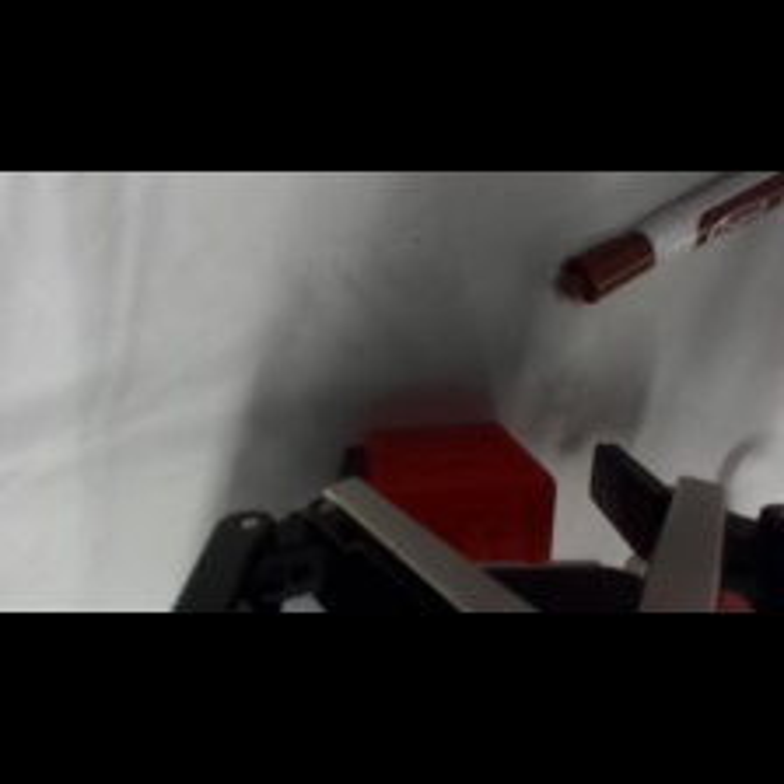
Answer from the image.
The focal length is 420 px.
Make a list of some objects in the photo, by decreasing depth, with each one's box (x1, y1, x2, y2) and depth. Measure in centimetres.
whiteboard marker: [560, 172, 784, 304], 14.6 cm
red cube: [368, 424, 556, 564], 12.4 cm

